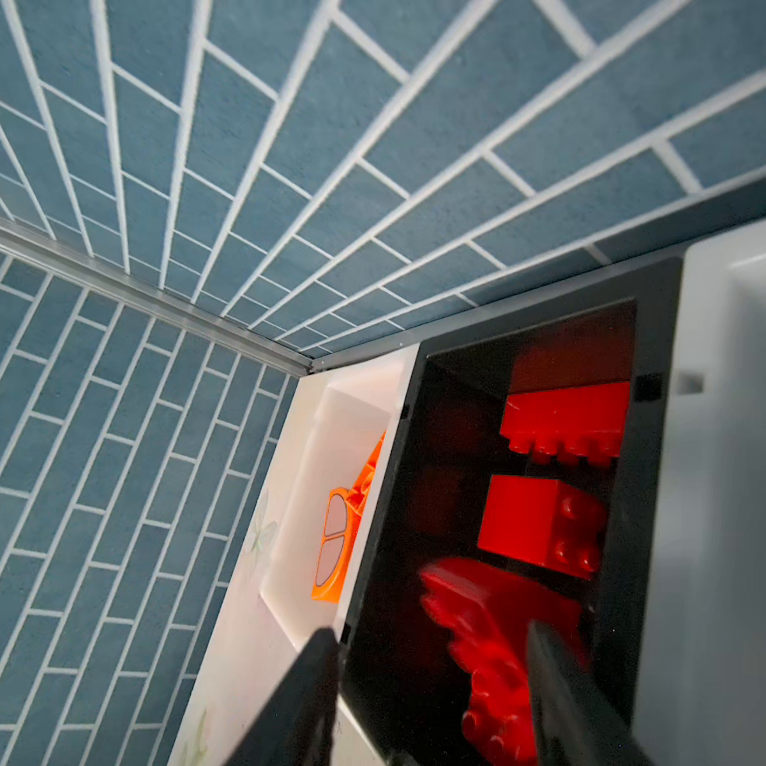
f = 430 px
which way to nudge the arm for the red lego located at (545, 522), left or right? right
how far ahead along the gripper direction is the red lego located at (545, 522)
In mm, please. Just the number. 70
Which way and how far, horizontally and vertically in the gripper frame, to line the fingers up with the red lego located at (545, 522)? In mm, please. right 48, then down 30
